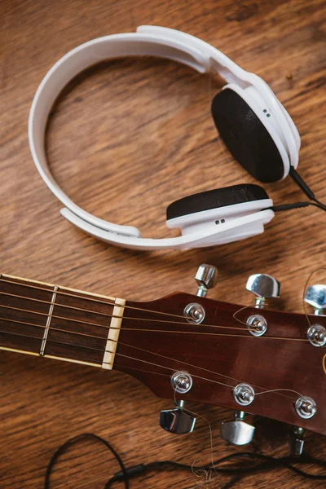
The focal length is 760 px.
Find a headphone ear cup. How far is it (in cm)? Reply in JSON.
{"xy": [216, 208], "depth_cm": 45.7}
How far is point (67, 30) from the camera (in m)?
0.530
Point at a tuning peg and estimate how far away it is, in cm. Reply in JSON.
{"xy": [237, 430], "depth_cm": 46.5}
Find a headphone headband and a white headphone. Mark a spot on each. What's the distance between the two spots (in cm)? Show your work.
Headphone headband: at (131, 48), depth: about 51.5 cm
White headphone: at (231, 118), depth: about 48.3 cm
Gap across the image: about 8.3 cm
Depth gap = 51.5 - 48.3 = 3.2 cm
Total distance = sqrt(gap across the image^2 + depth gap^2) = sqrt(8.3^2 + 3.2^2) = 8.9 cm
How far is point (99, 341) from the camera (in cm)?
47.2
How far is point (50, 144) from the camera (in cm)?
52.8
